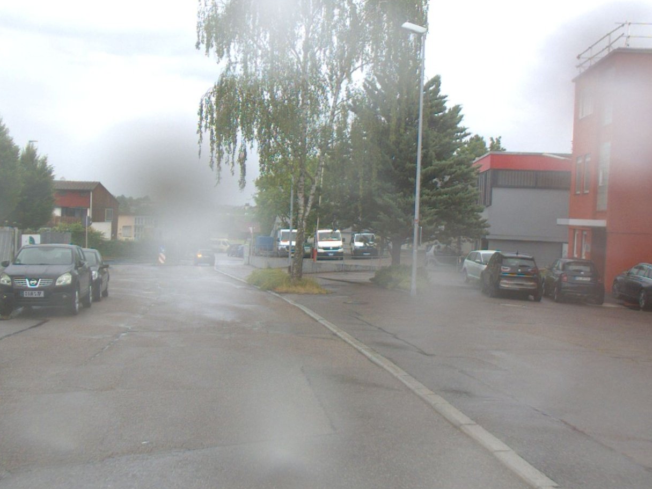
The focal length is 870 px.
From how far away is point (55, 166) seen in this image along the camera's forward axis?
59.7 m

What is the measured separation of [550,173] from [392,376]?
39.7 m

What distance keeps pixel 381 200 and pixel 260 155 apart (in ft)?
16.0

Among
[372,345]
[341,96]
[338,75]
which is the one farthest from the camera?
[341,96]

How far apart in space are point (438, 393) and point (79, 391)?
3.89 metres

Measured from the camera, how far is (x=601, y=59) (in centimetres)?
4313

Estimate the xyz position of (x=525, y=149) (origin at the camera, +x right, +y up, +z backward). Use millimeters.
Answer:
(11036, 5025, -48700)

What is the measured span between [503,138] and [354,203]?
4630 cm

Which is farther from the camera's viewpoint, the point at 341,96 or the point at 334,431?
the point at 341,96

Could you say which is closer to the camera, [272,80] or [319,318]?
[319,318]

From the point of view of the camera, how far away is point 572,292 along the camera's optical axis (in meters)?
31.0

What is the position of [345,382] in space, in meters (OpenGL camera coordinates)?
(0.23, -1.56, -10.28)

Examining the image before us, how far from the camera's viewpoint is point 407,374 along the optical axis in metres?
10.9

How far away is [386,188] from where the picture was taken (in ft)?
109

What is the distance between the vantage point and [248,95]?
3167cm

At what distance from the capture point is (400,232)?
116ft

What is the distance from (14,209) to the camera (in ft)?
163

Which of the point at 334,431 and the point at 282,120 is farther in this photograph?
the point at 282,120

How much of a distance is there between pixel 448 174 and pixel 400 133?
3409 millimetres

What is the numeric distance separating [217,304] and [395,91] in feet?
32.9

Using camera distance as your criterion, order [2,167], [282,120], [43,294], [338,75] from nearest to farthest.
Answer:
[43,294], [282,120], [338,75], [2,167]

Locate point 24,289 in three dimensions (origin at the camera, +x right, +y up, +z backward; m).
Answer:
(-6.82, -0.96, -19.32)

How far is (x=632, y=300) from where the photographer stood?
3321 centimetres
